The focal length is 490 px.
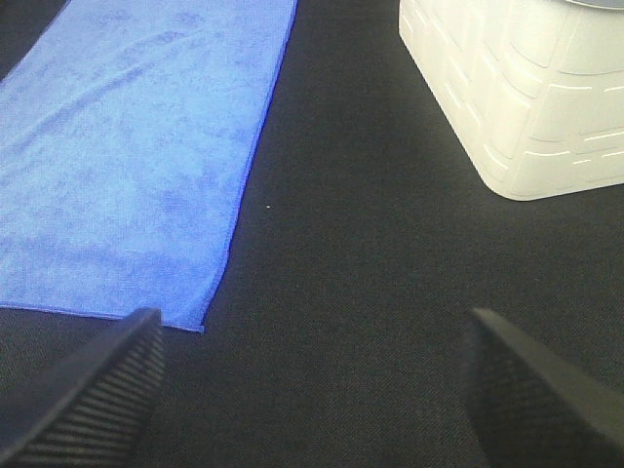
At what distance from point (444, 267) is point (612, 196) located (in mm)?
178

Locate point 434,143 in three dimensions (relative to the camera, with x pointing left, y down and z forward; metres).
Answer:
(-0.125, -0.075, 0.500)

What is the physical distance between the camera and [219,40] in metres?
0.624

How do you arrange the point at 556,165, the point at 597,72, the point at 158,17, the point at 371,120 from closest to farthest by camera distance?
the point at 597,72
the point at 556,165
the point at 371,120
the point at 158,17

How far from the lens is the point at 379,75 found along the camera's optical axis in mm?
575

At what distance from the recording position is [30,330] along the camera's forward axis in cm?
39.0

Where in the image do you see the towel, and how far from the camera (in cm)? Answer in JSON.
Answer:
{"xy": [136, 166], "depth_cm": 49.8}

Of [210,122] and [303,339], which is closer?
[303,339]

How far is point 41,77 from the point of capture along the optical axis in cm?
59.0

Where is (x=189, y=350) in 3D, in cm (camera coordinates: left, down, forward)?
(9.3, 10.2, 37.3)

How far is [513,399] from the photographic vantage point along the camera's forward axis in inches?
3.73

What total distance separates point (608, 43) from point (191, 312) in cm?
34.7

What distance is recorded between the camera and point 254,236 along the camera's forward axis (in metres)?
0.437

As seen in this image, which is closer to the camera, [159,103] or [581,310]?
[581,310]

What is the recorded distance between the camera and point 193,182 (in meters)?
0.480

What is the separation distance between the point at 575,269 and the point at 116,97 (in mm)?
500

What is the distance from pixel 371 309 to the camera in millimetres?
387

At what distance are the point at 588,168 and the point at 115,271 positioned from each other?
0.414 metres
